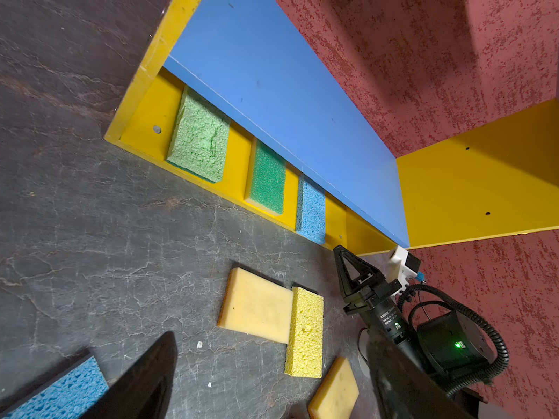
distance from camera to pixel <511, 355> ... 23 inches
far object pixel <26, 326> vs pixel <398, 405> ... pixel <26, 326>
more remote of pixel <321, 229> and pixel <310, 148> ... pixel <321, 229>
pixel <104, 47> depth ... 11 inches
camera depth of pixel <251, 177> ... 14 inches
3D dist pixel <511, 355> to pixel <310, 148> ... 28 inches
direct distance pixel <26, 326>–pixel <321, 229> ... 16 inches
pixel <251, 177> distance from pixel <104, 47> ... 9 inches
